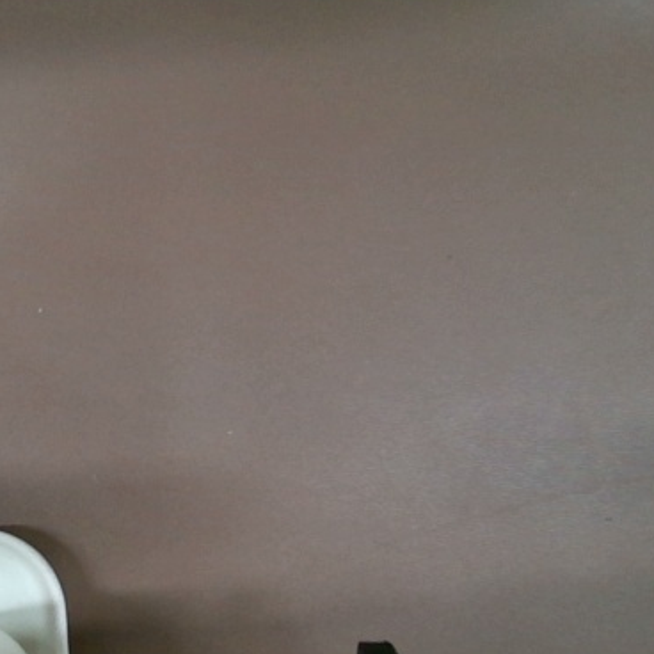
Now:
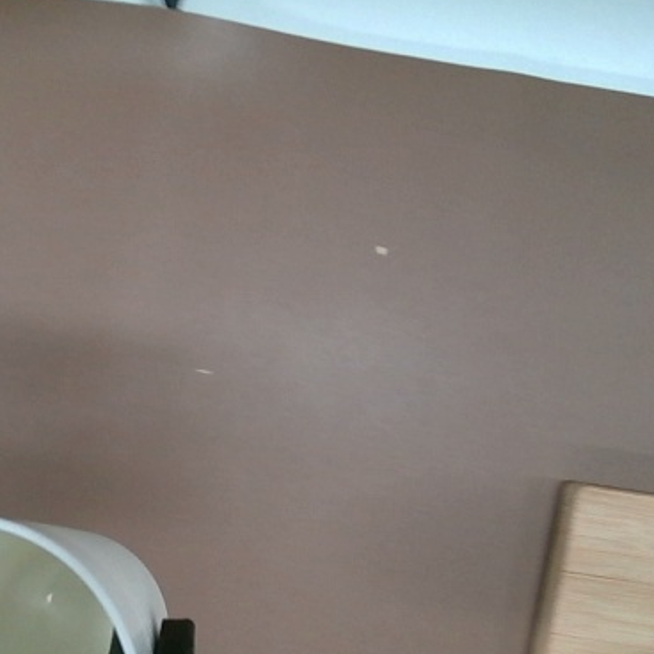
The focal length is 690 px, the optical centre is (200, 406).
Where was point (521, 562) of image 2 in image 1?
out of view
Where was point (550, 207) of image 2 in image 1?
out of view
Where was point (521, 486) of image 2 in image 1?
out of view
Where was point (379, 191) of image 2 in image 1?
out of view
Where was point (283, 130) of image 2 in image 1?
out of view
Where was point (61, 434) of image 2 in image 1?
out of view
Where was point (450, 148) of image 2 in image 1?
out of view
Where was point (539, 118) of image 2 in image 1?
out of view
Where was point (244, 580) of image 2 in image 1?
out of view
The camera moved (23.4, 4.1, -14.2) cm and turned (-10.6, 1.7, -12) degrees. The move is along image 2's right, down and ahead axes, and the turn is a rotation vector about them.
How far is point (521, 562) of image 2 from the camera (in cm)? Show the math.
Same point in image 1: out of view, so can't triangulate
Depth by eye: about 42.2 cm
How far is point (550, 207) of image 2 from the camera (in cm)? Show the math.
Same point in image 1: out of view, so can't triangulate
Depth by eye: about 40.6 cm
